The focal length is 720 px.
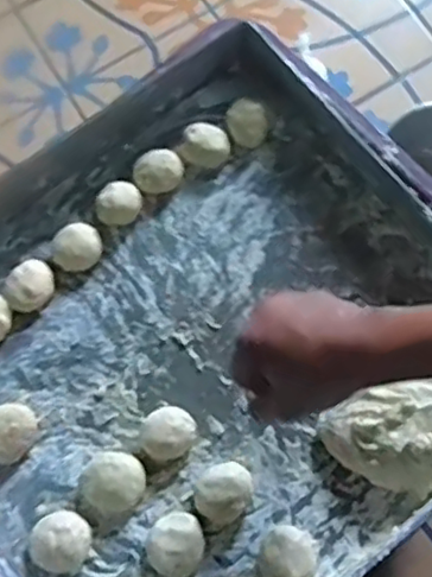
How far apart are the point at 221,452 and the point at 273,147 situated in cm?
29.3

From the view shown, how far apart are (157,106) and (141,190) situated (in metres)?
0.09

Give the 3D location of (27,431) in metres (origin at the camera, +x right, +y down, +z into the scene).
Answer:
(-0.163, 0.124, 0.630)

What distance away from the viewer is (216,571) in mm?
587

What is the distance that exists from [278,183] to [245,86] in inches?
4.28

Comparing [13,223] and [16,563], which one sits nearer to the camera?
[16,563]

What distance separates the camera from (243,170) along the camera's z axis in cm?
69.9

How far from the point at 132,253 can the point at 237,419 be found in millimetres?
185

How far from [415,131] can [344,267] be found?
35.8cm

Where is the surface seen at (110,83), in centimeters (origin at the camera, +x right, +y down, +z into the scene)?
(-15.2, -29.7, 106.0)

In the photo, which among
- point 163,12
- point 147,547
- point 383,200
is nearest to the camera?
point 147,547

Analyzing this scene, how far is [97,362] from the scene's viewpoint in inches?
25.73

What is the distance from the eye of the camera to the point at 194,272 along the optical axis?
2.206ft

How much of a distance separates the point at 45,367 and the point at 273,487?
0.23 m

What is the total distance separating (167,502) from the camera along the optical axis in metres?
0.61

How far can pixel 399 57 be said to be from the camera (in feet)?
3.44

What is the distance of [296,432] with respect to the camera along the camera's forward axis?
0.62 meters

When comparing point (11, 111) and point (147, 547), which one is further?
point (11, 111)

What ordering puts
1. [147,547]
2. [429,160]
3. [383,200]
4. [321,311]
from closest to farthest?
1. [321,311]
2. [147,547]
3. [383,200]
4. [429,160]

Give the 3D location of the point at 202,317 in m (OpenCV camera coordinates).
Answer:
(-0.012, 0.026, 0.658)

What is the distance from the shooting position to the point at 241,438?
0.62 metres

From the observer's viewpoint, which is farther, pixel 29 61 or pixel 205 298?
pixel 29 61

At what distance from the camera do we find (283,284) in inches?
25.96
